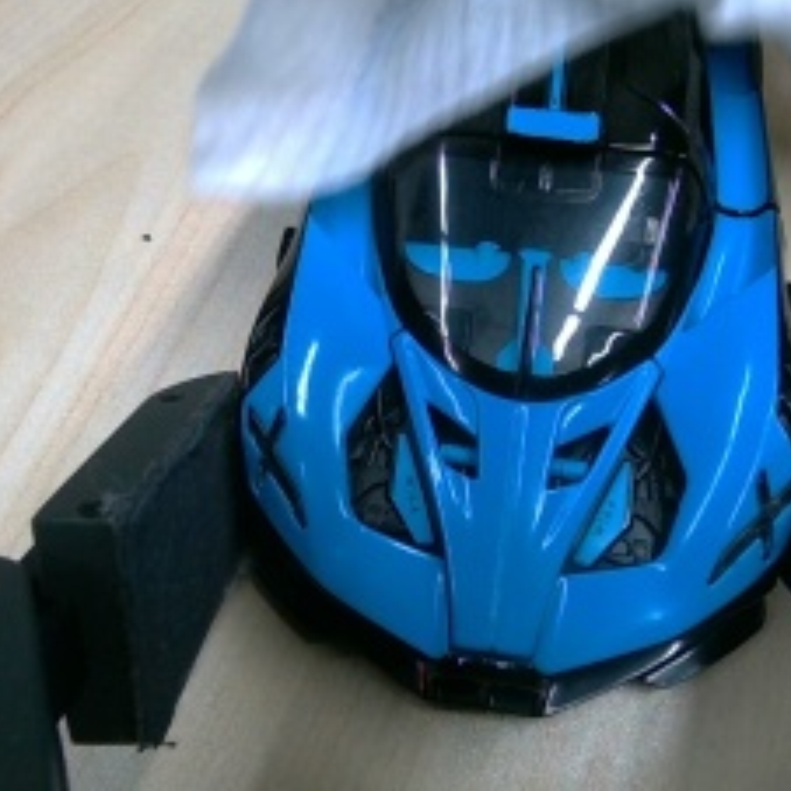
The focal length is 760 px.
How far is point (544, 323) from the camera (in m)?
0.085
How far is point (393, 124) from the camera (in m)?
0.088
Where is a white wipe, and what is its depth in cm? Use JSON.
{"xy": [390, 40], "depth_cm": 9.1}
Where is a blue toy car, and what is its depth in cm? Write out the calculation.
Location: (530, 390)
Opposite edges: (479, 117), (567, 702)
Apparent size = √((567 − 479)² + (702 − 117)²) = 592 px
True size ≈ 6.6 cm
Distance from the camera = focal length × true size / apparent size = 760 × 6.6 / 592 = 8.5 cm
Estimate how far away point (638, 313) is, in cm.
8.5
